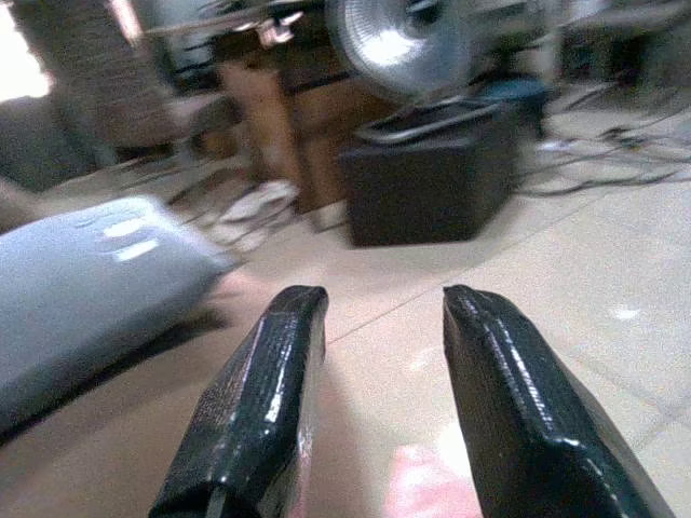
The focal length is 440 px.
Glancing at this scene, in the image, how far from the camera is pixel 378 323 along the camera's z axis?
1.028 m

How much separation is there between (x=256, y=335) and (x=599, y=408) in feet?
0.178

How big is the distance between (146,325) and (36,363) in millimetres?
93

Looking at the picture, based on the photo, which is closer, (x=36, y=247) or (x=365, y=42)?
(x=36, y=247)

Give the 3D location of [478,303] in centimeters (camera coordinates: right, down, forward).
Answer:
(2.5, 0.9, 8.6)

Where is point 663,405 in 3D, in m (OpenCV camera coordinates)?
(0.545, 0.257, 0.763)

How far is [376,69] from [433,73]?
15.1 centimetres

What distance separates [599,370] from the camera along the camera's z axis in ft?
2.740

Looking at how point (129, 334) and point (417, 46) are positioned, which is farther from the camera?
point (417, 46)

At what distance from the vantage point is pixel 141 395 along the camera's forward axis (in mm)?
425

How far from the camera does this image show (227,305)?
1.791ft

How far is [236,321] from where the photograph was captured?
0.519 meters

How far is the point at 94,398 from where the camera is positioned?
43.1 centimetres

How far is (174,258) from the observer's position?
438 mm

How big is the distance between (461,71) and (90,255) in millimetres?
1026

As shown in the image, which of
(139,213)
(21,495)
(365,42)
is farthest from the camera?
(365,42)

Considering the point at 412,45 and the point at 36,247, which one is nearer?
the point at 36,247

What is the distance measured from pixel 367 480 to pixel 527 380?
36.1cm

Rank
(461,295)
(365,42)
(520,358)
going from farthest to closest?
(365,42) > (461,295) > (520,358)

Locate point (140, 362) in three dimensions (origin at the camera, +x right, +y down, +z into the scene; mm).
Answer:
(-217, 110, 463)

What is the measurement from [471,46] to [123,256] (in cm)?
103.3

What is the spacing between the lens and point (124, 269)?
1.390ft

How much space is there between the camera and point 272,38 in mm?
1172
